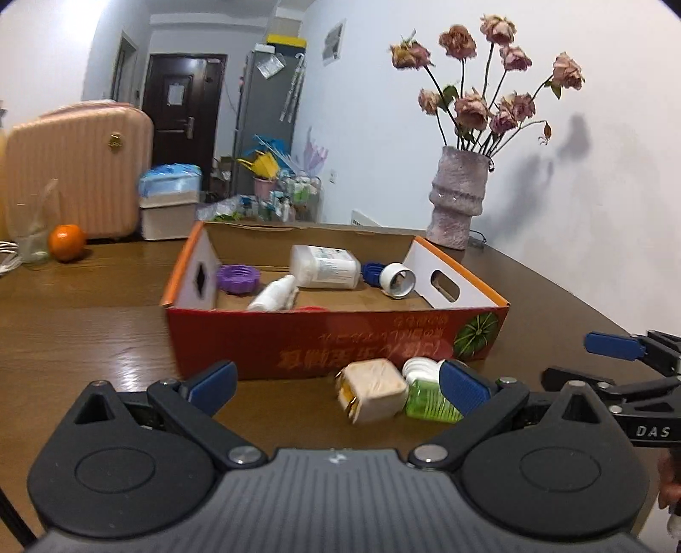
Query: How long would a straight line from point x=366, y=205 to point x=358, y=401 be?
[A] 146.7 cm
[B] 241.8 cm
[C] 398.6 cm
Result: A
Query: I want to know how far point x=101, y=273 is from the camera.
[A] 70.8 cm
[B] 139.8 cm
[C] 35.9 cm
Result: C
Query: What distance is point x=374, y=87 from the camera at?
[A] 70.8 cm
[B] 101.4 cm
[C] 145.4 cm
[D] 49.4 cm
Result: C
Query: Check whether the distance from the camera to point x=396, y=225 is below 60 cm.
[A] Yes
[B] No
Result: B
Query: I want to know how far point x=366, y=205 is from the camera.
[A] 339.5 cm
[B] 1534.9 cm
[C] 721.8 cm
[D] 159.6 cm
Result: D
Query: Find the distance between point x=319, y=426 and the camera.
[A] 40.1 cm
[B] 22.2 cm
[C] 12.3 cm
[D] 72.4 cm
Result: B
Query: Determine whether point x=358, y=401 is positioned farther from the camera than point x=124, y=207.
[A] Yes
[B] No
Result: B
